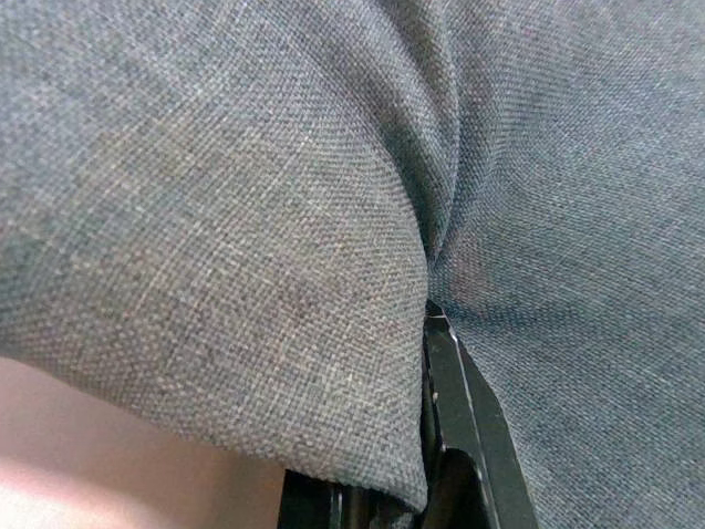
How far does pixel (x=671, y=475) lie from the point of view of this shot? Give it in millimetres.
Its depth is about 80 mm.
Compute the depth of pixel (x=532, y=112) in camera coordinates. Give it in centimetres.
Approximately 8 cm.
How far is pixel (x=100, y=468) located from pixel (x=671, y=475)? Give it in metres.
Close to 0.12 m.
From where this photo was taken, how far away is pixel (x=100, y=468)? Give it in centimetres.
Roughly 10 cm.
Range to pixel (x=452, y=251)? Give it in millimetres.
It's 91 mm away.
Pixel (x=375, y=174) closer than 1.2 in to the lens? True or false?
False.
